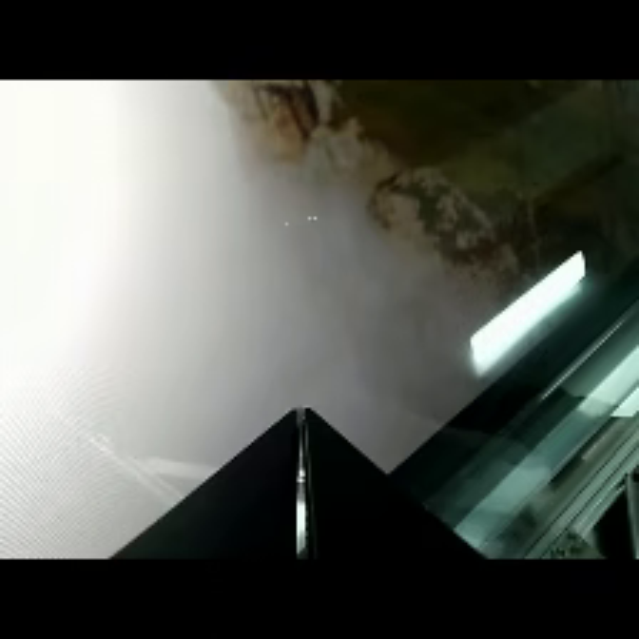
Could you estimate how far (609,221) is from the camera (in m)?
0.60

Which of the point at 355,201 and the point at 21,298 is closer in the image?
the point at 21,298

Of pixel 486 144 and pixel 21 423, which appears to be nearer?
pixel 21 423

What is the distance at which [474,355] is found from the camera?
0.51 meters

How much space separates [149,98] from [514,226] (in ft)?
0.99

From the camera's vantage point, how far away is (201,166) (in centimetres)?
32.5

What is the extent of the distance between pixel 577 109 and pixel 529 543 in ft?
1.19

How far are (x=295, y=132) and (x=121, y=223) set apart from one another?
107mm

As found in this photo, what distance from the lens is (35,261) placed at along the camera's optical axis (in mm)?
287

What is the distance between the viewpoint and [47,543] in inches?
12.55

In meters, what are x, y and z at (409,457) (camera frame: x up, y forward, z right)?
(-0.091, 0.489, 0.080)

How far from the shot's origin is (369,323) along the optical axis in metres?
0.43

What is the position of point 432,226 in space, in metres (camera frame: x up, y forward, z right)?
(0.067, 0.442, 0.087)

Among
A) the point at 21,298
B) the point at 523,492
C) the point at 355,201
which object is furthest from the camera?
the point at 523,492

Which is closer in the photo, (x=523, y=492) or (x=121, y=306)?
(x=121, y=306)

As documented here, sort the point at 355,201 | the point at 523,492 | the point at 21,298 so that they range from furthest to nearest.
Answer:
the point at 523,492, the point at 355,201, the point at 21,298

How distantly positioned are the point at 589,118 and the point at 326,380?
1.024ft

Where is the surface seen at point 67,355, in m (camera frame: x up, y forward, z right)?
(-0.011, 0.304, -0.102)

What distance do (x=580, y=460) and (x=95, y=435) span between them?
49.4 centimetres

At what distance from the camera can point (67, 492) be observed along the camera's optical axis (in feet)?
1.04

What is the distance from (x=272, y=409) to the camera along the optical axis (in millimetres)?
388

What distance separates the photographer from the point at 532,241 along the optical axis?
0.53 meters

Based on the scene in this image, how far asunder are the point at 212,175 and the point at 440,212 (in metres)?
0.18
